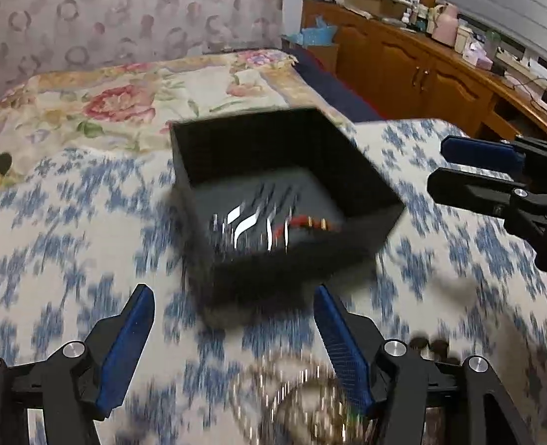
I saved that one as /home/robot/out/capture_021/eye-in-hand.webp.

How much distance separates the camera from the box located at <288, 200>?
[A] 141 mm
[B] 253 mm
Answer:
B
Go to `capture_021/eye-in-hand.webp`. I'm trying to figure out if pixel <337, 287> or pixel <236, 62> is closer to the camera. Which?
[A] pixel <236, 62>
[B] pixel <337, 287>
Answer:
B
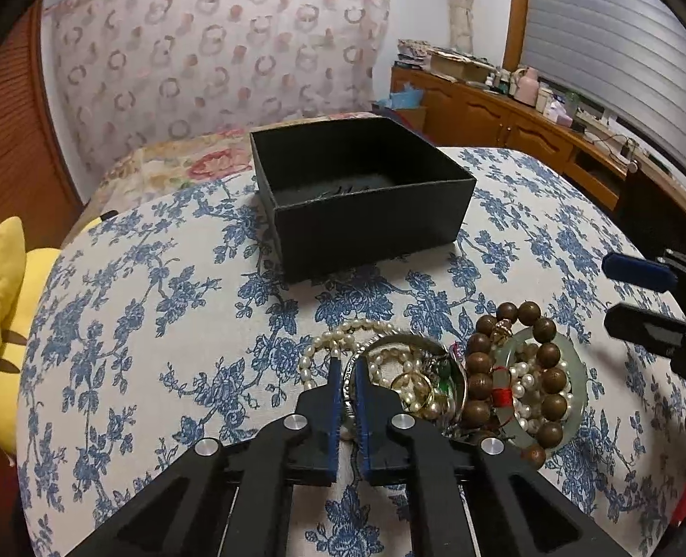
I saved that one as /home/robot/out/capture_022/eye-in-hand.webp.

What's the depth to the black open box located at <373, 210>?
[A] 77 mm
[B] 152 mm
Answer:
B
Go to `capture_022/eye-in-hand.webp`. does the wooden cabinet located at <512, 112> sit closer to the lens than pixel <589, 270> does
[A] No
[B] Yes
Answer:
A
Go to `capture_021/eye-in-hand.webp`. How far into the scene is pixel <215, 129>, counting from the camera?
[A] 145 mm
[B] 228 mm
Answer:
B
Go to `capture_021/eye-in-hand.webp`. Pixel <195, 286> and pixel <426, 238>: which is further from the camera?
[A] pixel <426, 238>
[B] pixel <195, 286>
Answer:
A
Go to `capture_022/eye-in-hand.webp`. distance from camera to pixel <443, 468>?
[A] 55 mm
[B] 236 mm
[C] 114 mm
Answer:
A
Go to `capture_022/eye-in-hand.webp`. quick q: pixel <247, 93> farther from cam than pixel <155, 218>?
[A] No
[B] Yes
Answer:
B
